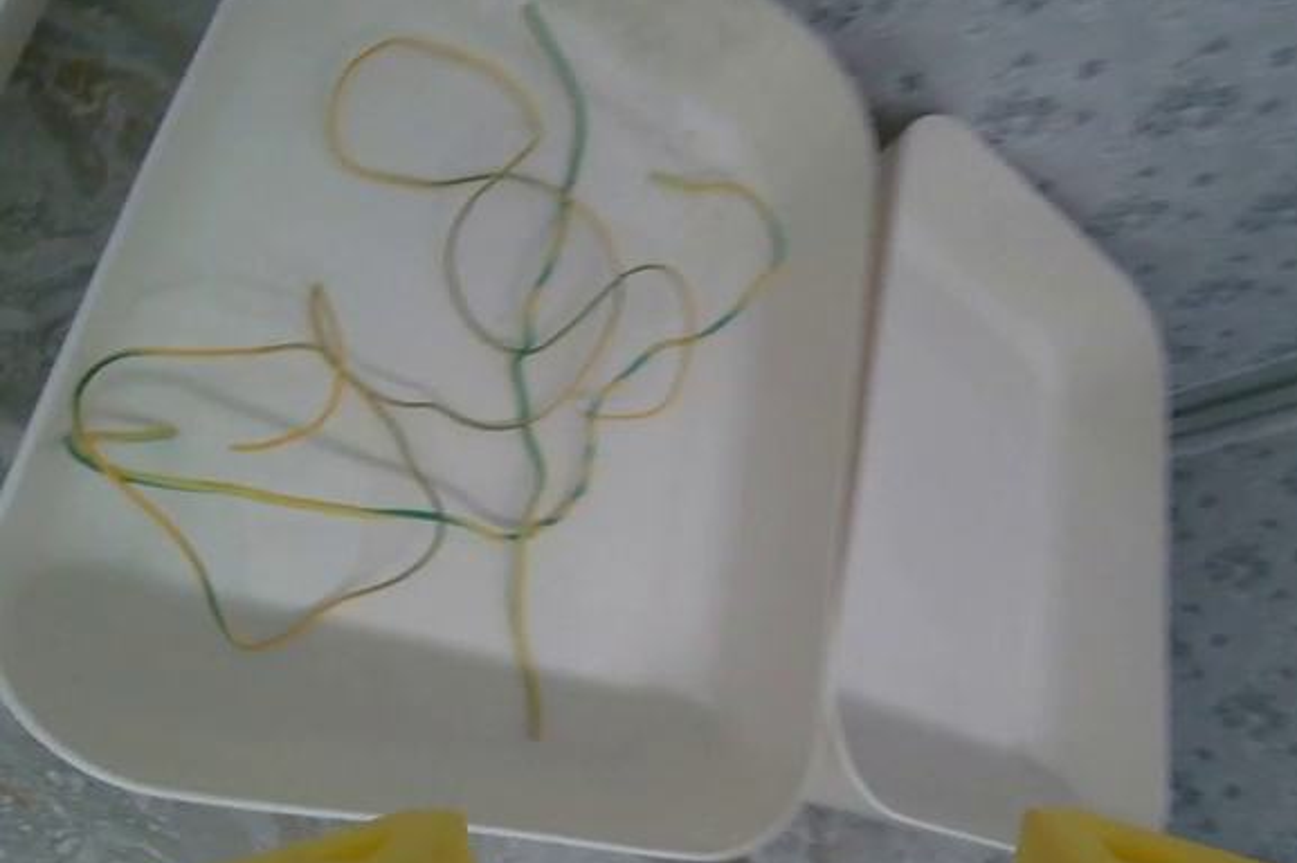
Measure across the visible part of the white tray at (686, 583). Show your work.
Physical span ≈ 26.2 cm
Edges: (60, 354), (850, 435)
Span in the image = √((850 - 60)² + (435 - 354)²) = 794 px
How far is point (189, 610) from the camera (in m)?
0.273
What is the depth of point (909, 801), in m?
0.373
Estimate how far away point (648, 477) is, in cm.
39.1
